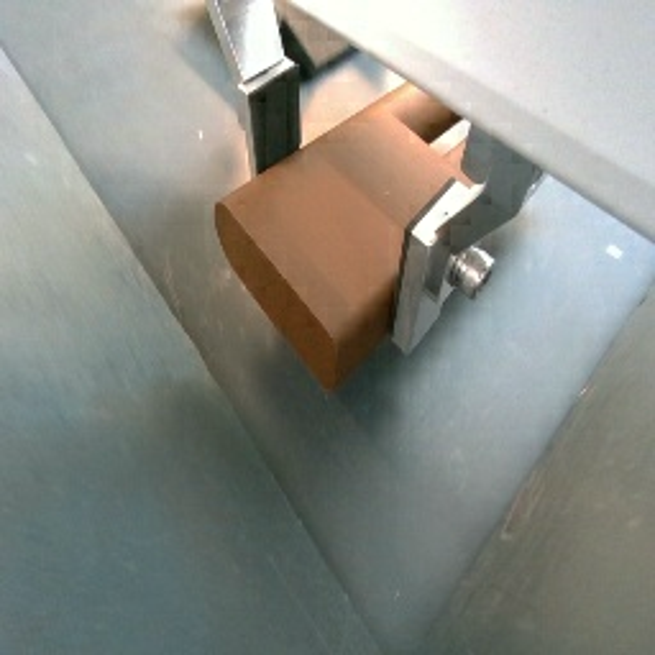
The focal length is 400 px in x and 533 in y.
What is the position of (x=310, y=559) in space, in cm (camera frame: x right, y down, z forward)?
(-0.3, 5.3, 12.1)

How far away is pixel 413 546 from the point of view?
13.6cm

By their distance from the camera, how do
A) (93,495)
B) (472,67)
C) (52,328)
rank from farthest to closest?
(52,328) > (93,495) > (472,67)

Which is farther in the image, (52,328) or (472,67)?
(52,328)

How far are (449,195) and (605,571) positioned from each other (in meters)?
0.085

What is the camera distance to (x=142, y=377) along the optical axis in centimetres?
12.8

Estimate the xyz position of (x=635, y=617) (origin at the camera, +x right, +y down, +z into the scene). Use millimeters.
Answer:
(73, 50, 92)

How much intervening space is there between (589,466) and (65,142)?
0.920 feet

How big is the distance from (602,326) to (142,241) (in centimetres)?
21.8

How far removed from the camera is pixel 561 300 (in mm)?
184

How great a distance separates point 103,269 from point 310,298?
3.54 inches

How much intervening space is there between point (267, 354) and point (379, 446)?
2.15 inches

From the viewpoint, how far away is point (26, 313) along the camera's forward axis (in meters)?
0.116

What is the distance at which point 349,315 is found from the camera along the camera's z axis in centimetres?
11.9

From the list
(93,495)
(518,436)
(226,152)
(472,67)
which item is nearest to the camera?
(472,67)

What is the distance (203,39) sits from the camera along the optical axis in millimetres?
284

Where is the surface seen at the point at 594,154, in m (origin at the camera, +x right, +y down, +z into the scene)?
(0.042, -0.020, 0.060)

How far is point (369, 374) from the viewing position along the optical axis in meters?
0.165

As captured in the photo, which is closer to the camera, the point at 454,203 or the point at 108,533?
the point at 108,533

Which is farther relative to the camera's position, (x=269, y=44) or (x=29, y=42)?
(x=29, y=42)

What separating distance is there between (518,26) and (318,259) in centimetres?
7.4

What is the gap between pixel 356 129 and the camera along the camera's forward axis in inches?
6.33

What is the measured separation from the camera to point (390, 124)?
6.41 inches
